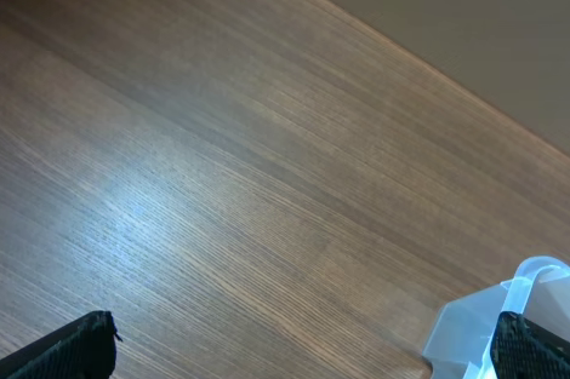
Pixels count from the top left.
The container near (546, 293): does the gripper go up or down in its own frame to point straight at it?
It's down.

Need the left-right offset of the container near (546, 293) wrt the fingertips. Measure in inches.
My estimate is 7.4 inches right.

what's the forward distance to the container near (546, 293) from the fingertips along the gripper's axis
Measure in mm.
171 millimeters ahead.

